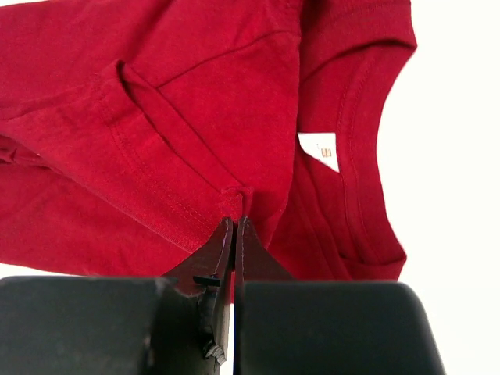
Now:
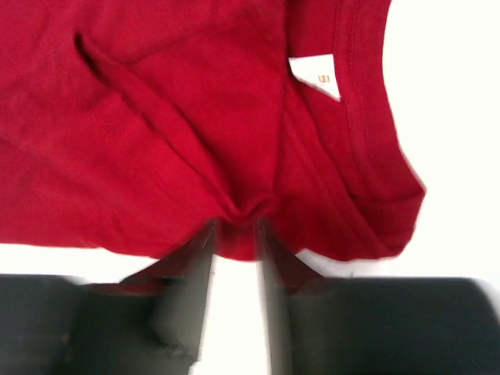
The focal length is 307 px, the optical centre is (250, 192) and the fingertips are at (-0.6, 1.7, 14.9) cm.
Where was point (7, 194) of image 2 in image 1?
[18, 219]
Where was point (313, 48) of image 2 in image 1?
[319, 126]
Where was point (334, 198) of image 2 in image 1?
[326, 255]
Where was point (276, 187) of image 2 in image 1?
[276, 241]
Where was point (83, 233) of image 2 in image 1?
[88, 264]
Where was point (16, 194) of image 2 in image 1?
[28, 219]
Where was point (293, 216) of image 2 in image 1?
[288, 267]
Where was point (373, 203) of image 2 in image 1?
[359, 264]
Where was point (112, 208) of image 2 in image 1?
[120, 241]
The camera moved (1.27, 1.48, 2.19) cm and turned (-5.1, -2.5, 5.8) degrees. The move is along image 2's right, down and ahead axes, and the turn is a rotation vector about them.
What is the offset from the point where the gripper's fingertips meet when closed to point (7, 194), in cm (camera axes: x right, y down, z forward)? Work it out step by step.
In image 1: (18, 219)
Lens distortion: small
Corrected for the turn = (18, 219) rotated by (5.1, 2.5, -5.8) degrees = (42, 213)
Parallax in x = 42 - 7 = 35 px
Pixels from centre = 42 - 250 = -208 px
Depth = (focal length · move right - pixels from centre · move ahead) / parallax = (307 · 1.27 - (-208) · 2.19) / 35 = (389.89 - (-455.52)) / 35 = 845.41 / 35 = 24.2 cm
Right of the camera ≈ -19.4 cm
Down from the camera ≈ 0.2 cm
From the fingertips = (right, down, depth) - fingertips = (-19.4, 0.2, 24.2) - (-0.6, 1.7, 14.9) = (-18.8, -1.5, 9.3) cm
Would the fingertips close on that exact spot? no
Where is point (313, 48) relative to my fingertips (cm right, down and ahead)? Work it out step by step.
In image 1: (319, 126)
Lens distortion: small
Corrected for the turn = (319, 126) rotated by (5.1, 2.5, -5.8) degrees = (326, 88)
Parallax in y = 88 - 48 = 40 px
Pixels from centre = 88 - 192 = -104 px
Depth = (focal length · move down - pixels from centre · move ahead) / parallax = (307 · 1.48 - (-104) · 2.19) / 40 = (454.36 - (-227.76)) / 40 = 682.12 / 40 = 17.1 cm
Right of the camera = (x - centre x) · depth / focal length = (313 - 250) · 17.1 / 307 = 3.5 cm
Down from the camera = (y - centre y) · depth / focal length = (48 - 192) · 17.1 / 307 = -8.0 cm
From the fingertips = (right, down, depth) - fingertips = (3.5, -8.0, 17.1) - (-0.6, 1.7, 14.9) = (4.1, -9.7, 2.2) cm
Would the fingertips close on that exact spot? no
